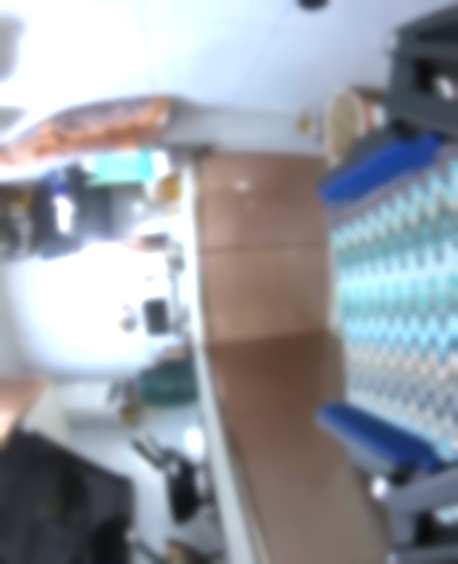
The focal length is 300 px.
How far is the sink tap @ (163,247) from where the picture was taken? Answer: Approximately 1809 millimetres.
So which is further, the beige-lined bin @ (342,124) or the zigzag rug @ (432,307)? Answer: The beige-lined bin.
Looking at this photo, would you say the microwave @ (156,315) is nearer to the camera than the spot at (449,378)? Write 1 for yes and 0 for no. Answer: 0
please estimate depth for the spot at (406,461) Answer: It's roughly 59 millimetres from the lens.
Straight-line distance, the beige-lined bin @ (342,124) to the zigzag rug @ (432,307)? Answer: Estimated: 871 millimetres.
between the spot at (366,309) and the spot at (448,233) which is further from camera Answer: I'd go with the spot at (366,309).
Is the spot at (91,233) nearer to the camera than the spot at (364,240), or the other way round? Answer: The spot at (364,240), by the look of it.
